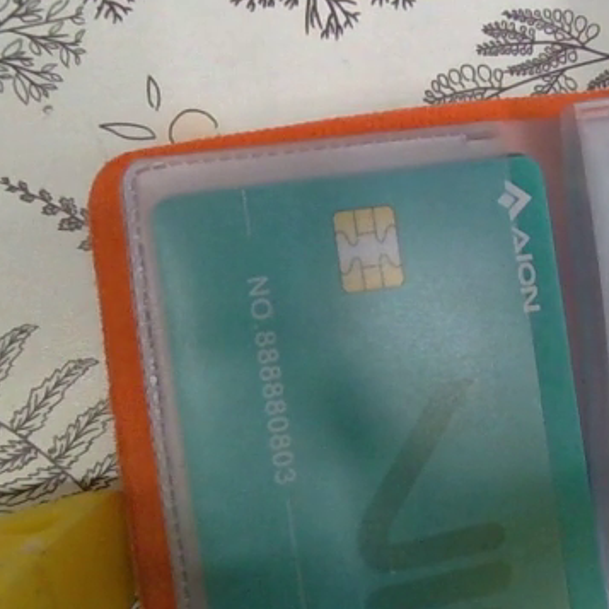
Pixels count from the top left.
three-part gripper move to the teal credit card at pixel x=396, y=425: right by 0.2 centimeters, then up by 1.5 centimeters, then forward by 0.1 centimeters
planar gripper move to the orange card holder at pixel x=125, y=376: left by 3.6 centimeters, then up by 1.9 centimeters
